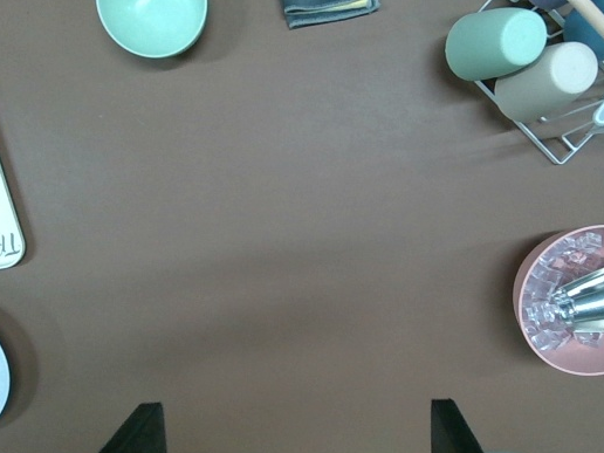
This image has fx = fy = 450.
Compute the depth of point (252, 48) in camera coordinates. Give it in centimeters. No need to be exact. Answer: Roughly 63 centimeters from the viewpoint.
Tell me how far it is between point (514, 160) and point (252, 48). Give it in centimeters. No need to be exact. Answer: It comes to 39 centimeters.
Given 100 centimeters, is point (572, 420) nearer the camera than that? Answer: yes
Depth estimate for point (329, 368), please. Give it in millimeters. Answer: Looks like 672 millimeters.
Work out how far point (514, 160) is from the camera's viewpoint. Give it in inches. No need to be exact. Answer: The camera is 24 inches from point (514, 160).
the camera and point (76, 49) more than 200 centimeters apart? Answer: no
